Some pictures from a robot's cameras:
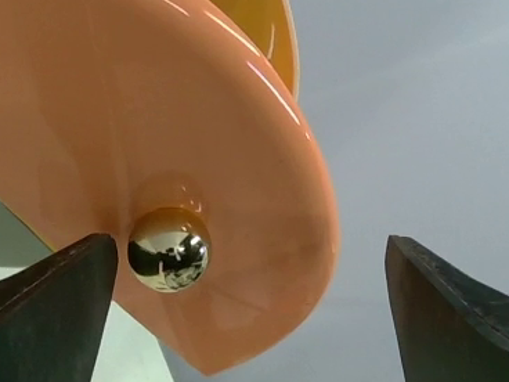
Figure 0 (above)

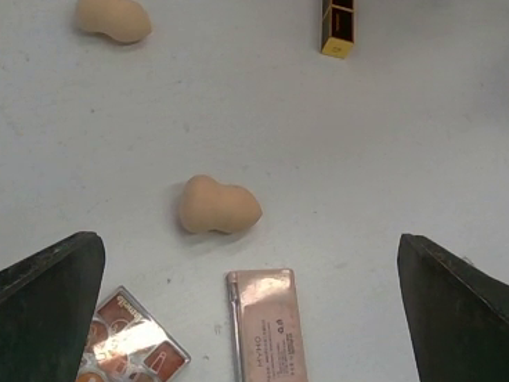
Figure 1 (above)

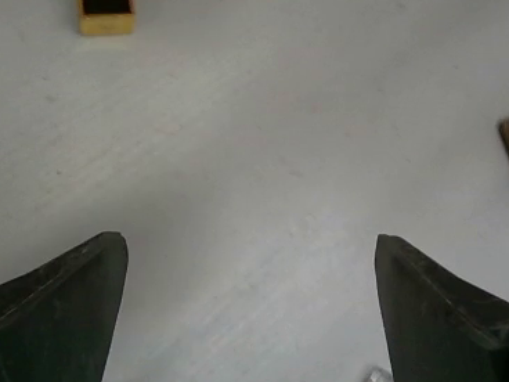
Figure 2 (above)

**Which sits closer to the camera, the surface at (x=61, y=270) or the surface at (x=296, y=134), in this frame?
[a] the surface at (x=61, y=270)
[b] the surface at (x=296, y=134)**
[a] the surface at (x=61, y=270)

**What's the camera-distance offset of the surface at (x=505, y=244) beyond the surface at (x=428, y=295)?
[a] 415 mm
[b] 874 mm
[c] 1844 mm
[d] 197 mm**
[d] 197 mm

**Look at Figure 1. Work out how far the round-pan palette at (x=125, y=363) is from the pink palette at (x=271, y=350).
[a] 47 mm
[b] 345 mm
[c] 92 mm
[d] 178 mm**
[c] 92 mm

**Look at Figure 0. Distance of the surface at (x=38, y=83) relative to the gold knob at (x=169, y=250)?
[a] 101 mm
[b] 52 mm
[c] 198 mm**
[b] 52 mm

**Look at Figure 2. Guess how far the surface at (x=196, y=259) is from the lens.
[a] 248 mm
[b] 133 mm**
[a] 248 mm

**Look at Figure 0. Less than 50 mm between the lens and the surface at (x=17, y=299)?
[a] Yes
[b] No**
[b] No

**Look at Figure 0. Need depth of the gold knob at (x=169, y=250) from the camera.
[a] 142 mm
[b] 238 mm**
[a] 142 mm

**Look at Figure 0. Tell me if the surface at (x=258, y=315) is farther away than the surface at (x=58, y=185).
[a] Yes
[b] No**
[a] Yes

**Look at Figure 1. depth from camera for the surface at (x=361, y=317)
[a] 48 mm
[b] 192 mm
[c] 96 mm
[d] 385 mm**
[d] 385 mm

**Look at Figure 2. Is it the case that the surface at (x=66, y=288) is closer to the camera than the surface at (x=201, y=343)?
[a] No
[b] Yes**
[b] Yes

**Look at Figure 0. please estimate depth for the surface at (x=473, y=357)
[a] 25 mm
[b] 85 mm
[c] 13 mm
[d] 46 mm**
[b] 85 mm

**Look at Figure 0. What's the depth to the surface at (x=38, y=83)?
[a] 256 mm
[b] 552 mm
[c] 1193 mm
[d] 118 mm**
[d] 118 mm

